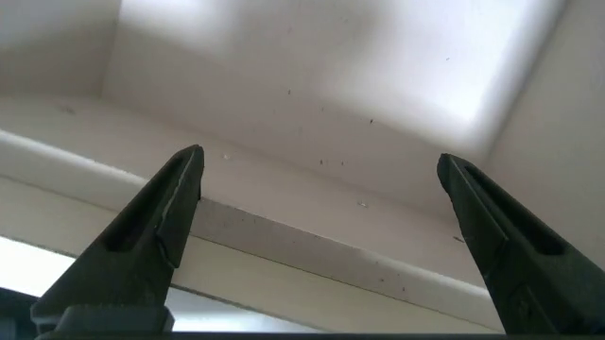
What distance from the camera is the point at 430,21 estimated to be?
24.5 centimetres

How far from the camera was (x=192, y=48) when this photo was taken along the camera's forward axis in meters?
0.24

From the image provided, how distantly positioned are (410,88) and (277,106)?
11.3 cm

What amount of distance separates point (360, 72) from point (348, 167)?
81 millimetres

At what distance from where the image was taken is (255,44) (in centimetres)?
24.6

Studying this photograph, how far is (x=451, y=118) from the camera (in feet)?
0.87

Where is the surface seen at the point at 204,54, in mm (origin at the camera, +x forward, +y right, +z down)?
(247, -77, -92)

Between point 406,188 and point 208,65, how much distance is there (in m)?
0.20

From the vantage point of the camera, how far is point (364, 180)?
275 mm

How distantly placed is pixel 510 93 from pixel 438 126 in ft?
0.21

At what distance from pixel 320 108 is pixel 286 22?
73 mm

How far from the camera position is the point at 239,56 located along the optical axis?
0.25 m

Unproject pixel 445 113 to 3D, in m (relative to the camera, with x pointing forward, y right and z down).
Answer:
(0.264, 0.124, -0.048)

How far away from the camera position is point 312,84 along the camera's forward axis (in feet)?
0.84

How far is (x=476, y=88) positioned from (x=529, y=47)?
0.05 m

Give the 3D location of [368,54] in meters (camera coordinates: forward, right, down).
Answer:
(0.251, 0.055, -0.094)

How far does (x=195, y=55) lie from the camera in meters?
0.25

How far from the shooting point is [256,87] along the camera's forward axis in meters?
0.26
